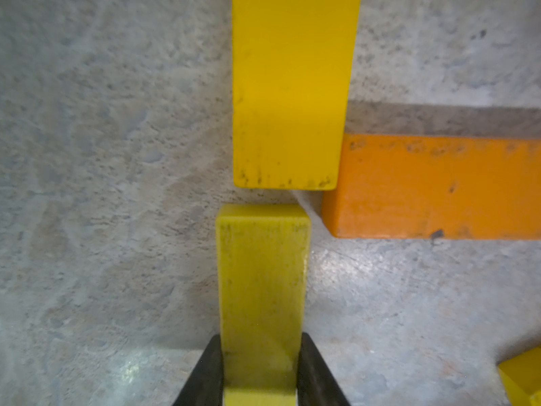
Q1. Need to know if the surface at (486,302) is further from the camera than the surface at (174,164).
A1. yes

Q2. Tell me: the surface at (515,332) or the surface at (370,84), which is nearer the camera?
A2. the surface at (370,84)

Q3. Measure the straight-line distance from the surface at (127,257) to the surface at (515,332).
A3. about 16.0 cm

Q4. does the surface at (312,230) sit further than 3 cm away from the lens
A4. yes

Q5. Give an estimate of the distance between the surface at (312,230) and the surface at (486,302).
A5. about 7.8 cm

